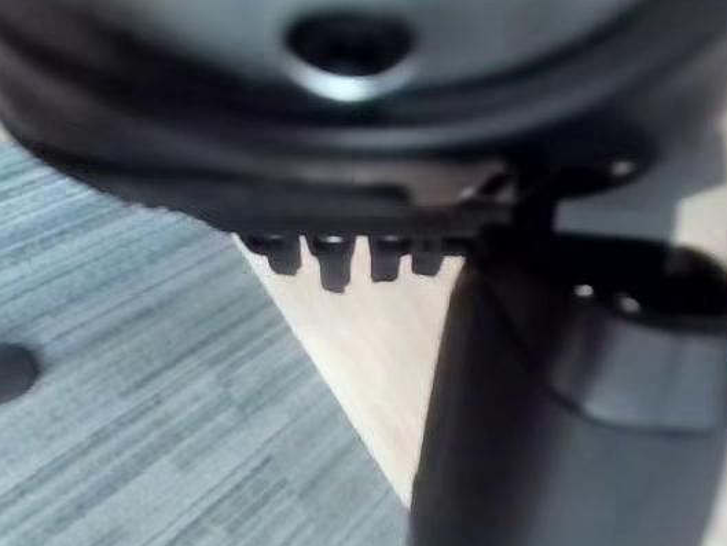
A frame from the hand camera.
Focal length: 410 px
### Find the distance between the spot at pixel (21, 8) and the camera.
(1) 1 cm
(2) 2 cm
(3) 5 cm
3

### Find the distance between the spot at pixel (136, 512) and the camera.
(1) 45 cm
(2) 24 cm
1

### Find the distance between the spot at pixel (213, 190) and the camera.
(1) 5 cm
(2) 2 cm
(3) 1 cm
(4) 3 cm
1

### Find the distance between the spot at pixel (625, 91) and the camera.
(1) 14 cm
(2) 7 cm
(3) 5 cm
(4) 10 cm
2

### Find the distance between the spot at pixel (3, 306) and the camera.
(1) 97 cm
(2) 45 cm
2

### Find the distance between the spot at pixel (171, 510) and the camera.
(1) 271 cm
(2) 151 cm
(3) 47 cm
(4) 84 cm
3

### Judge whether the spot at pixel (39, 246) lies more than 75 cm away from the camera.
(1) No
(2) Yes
1

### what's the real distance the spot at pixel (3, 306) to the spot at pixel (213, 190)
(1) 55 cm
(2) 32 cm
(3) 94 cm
1

